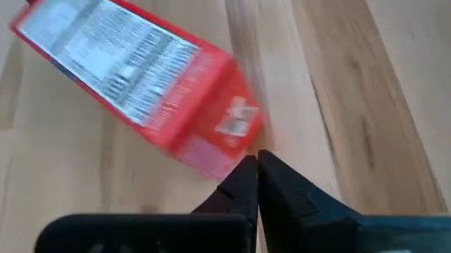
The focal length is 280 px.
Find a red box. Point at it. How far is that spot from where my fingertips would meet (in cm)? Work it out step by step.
Where the fingertips would meet: at (257, 162), depth ≈ 10.9 cm
Red box: at (167, 81), depth ≈ 10.9 cm
Forward = object depth − fingertip depth = 10.9 − 10.9 = 0.0 cm
Right of the fingertips ≈ -3.5 cm
Down from the fingertips ≈ -3.1 cm
Straight-line distance = √(forward² + right² + down²) = √(0.0² + (-3.5)² + (-3.1)²) = 4.7 cm
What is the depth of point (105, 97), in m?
0.113
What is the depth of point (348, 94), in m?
0.158
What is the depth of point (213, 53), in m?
0.109
